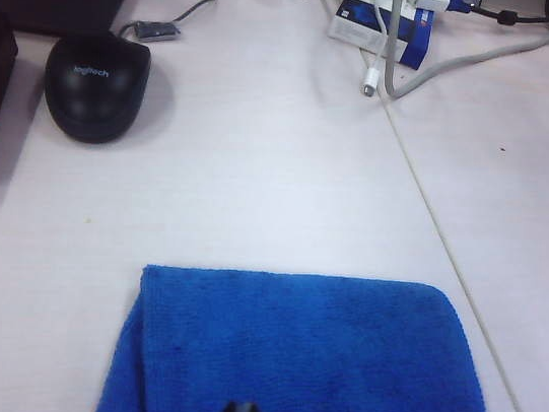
**Question:** After a 4cm push forward along its pointing axis, is the end effector still shy of the rag? True or false?
**Answer:** true

**Question:** For the rag, what's the left/right correction for the gripper in centimeters? Digits only. Count right as positive.
**Answer:** 1.3

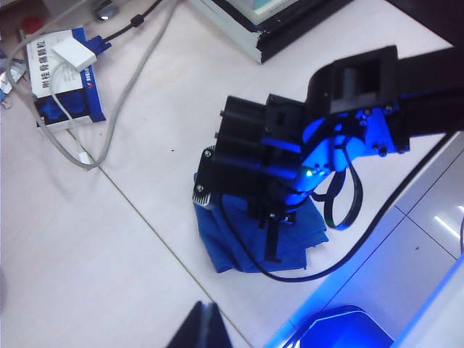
**Question:** After a 40cm push forward along its pointing axis, is the end effector still shy of the rag located at (x=239, y=247)? True or false?
**Answer:** false

**Question:** For the rag located at (x=239, y=247), what's the left/right correction for the gripper in centimeters? Digits only. Count right as positive.
**Answer:** 0.8

